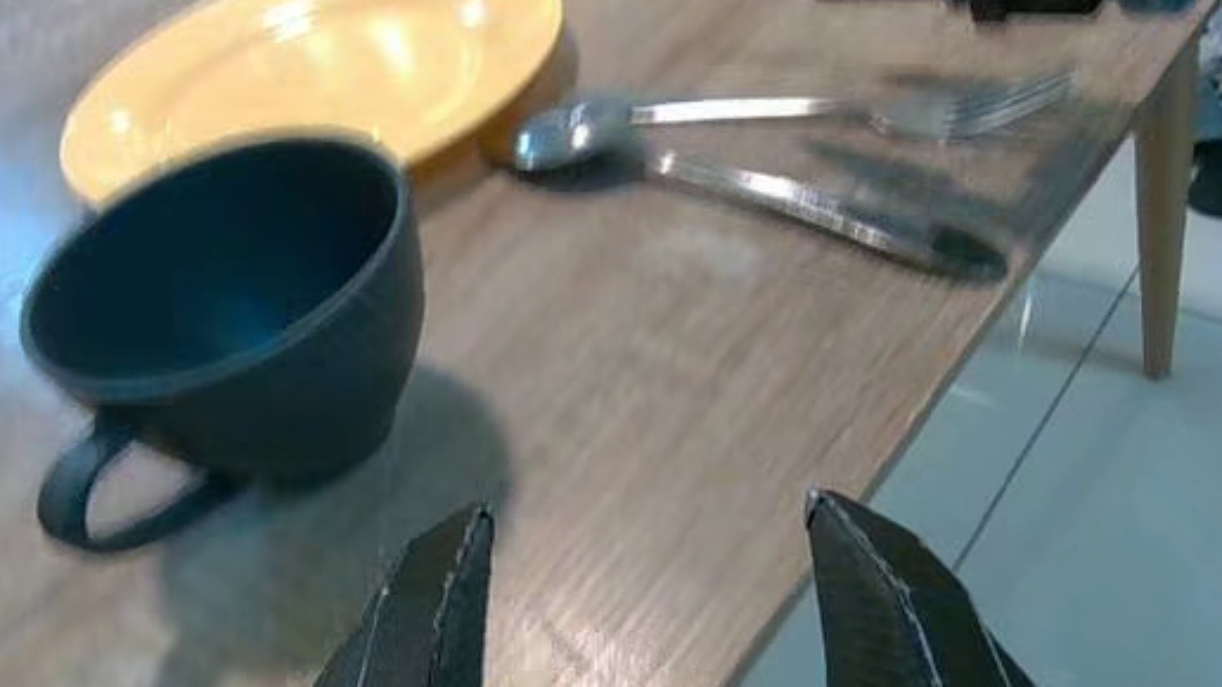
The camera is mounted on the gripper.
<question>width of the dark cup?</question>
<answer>~8.0 centimeters</answer>
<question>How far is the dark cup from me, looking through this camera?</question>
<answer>~26.5 centimeters</answer>
